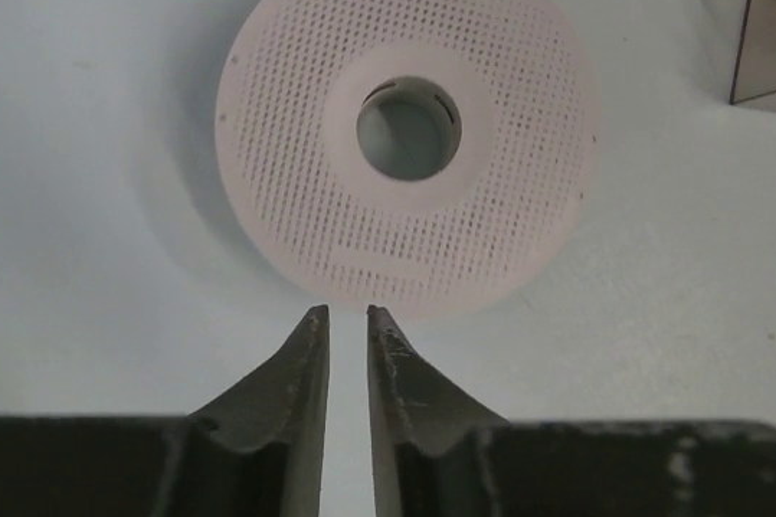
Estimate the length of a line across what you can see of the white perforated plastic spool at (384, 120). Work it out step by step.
True size ≈ 19.5 cm
Edge pixels: (221, 88), (589, 162)
Size in the image = sqrt((589 - 221)^2 + (162 - 88)^2) = 375 px
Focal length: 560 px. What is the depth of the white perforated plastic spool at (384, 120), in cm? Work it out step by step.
Distance = focal length * true size / size in the image = 560 * 19.5 / 375 = 29.1 cm
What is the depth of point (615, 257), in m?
0.362
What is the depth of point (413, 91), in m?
0.325
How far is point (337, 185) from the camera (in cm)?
29.0
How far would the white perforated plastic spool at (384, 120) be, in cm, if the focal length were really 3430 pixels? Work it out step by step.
Distance = focal length * true size / size in the image = 3430 * 19.5 / 375 = 178.4 cm
